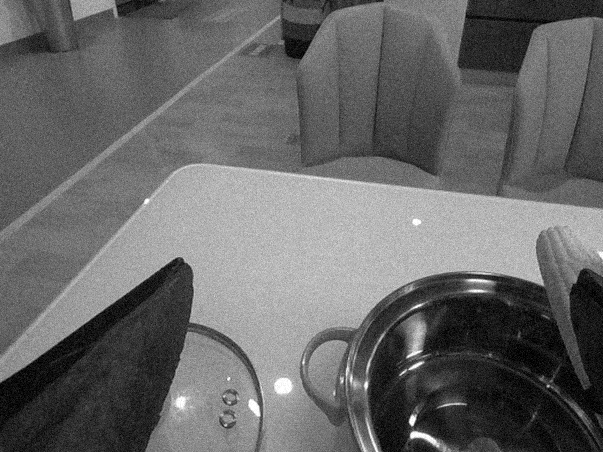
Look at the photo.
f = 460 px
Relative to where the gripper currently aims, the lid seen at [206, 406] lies 5.5 inches to the left and 13.9 inches down.
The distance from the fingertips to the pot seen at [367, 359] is 11.0 inches.
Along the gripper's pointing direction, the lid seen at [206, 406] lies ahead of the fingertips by 8.1 inches.
